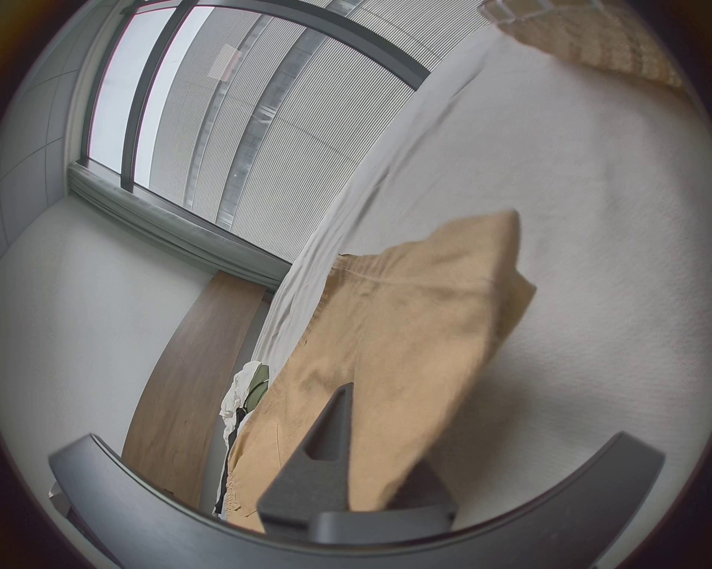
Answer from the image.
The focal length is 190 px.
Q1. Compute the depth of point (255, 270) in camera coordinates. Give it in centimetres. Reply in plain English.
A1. It's 123.7 cm away.

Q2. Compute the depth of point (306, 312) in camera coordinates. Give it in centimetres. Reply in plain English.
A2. It's 36.6 cm away.

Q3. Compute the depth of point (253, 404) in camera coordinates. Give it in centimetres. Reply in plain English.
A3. It's 39.8 cm away.

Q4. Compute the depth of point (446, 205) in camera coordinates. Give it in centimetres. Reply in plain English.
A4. It's 13.7 cm away.

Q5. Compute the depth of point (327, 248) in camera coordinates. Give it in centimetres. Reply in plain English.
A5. It's 43.3 cm away.

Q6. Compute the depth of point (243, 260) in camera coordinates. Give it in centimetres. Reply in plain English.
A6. It's 118.0 cm away.

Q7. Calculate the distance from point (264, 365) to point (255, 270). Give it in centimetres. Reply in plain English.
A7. It comes to 91.9 cm.

